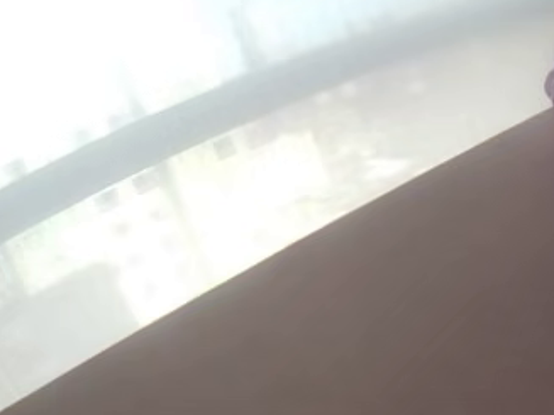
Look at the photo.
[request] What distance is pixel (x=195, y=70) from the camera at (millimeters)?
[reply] 771
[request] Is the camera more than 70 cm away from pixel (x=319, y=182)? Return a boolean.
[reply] True
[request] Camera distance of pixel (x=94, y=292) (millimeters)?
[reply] 702
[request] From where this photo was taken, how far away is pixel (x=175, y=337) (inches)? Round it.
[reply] 19
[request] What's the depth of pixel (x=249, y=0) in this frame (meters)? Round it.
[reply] 0.81
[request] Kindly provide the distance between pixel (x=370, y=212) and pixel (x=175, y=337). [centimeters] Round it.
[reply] 26
